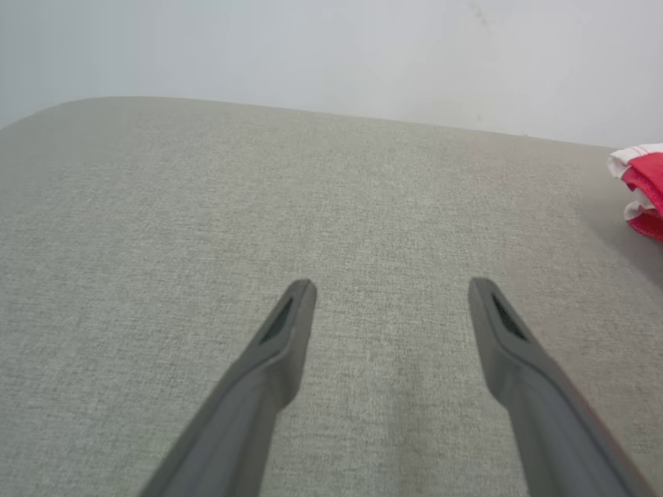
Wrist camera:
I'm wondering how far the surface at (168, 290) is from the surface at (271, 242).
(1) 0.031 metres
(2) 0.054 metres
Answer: 2
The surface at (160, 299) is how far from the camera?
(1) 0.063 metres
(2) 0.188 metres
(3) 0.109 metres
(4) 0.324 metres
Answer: 2
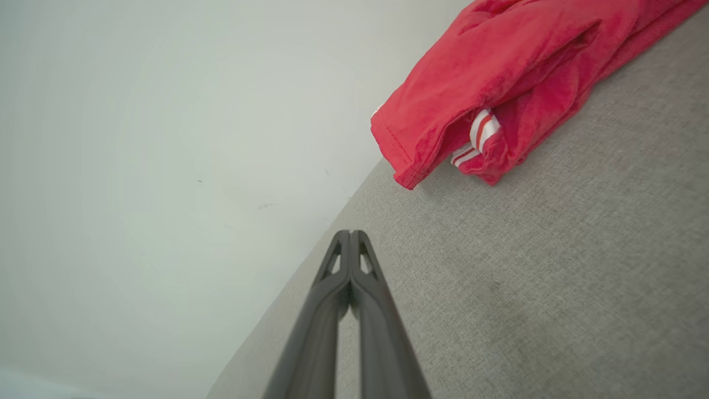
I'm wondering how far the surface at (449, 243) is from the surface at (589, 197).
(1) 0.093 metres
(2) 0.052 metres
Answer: 1
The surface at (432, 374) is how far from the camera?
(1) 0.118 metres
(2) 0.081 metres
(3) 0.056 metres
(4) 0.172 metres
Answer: 4
